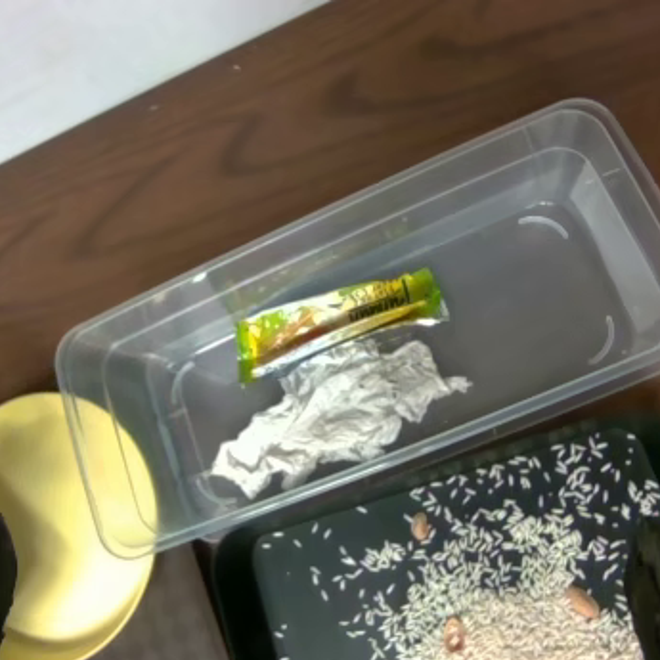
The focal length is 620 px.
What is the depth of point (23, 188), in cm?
51.3
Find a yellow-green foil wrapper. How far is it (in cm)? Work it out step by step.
Location: (299, 328)
Endpoints: (237, 352), (438, 288)
Size in the image = sqrt((438 - 237)^2 + (352 - 288)^2) = 211 px
True size: about 13.3 cm
Depth = focal length * true size / size in the image = 620 * 13.3 / 211 = 39.1 cm
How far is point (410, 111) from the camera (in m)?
0.43
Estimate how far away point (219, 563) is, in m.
0.40
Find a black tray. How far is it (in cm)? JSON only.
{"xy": [234, 574], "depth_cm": 40.2}
